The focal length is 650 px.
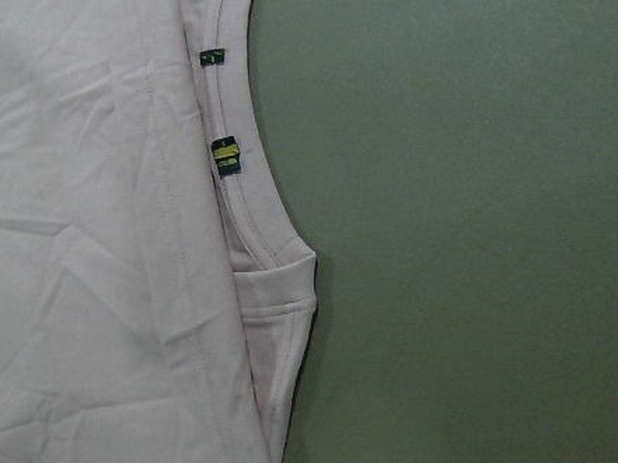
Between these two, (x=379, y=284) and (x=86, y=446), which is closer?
(x=379, y=284)

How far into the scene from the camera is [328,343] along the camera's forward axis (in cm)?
28.2

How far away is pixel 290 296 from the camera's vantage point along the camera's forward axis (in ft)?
0.943

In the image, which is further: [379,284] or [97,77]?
[97,77]

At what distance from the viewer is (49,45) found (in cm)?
34.2

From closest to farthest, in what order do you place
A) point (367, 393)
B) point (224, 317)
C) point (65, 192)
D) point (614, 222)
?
point (614, 222) < point (367, 393) < point (224, 317) < point (65, 192)

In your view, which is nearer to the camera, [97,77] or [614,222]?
[614,222]

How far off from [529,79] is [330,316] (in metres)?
0.132

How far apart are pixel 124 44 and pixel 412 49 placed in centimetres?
14.4

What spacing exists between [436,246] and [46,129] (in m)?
0.206

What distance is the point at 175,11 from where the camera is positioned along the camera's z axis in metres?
0.318

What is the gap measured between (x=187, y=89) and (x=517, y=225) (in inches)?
6.46

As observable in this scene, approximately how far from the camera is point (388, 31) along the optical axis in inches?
11.47

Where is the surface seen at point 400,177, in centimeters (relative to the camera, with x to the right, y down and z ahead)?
(4.0, -2.4, 28.2)

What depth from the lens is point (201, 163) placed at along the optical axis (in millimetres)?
303

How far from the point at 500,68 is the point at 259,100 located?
11.1cm

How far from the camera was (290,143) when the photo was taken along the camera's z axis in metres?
0.299

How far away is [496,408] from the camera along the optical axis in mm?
258

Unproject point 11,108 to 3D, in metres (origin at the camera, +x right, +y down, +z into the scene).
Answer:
(-0.154, -0.064, 0.344)

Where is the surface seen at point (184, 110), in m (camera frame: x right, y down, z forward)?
(-0.059, -0.057, 0.308)

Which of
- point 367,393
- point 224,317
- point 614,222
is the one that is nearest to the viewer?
point 614,222

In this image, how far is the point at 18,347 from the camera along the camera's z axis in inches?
12.79

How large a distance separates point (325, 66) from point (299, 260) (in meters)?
0.090
